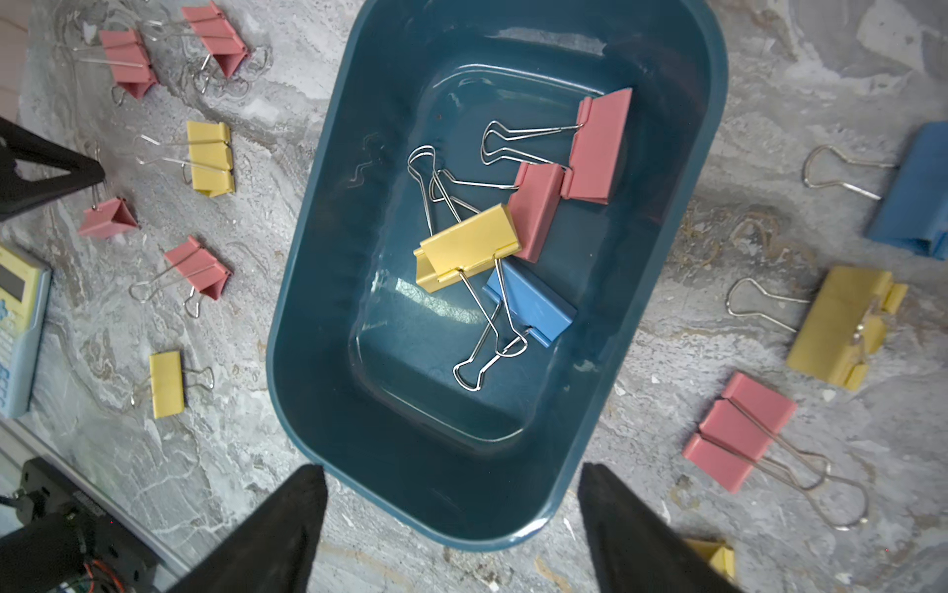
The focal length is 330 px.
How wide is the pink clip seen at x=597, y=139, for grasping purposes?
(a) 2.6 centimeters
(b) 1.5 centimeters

(a)

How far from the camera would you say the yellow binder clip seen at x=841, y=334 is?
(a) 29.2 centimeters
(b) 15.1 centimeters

(b)

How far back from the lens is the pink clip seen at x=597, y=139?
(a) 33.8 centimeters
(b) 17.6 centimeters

(b)

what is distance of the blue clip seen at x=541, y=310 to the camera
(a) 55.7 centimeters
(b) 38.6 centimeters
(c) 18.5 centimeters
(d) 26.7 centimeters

(c)

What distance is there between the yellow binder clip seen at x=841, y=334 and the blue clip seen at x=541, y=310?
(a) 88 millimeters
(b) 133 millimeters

(b)

